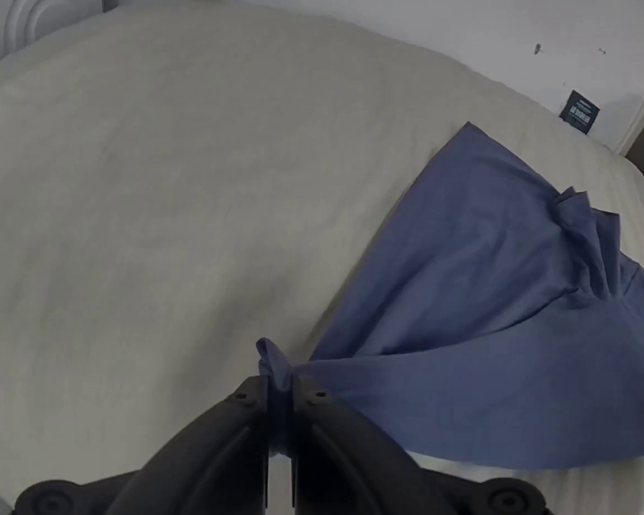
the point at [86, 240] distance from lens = 7.4 inches
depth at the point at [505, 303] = 9.1 inches
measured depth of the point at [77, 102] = 11.2 inches
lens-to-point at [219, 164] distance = 10.3 inches
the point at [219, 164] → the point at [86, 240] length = 5.2 inches
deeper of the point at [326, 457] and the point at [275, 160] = The point at [275, 160]
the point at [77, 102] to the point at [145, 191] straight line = 8.9 inches
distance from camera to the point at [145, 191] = 8.9 inches
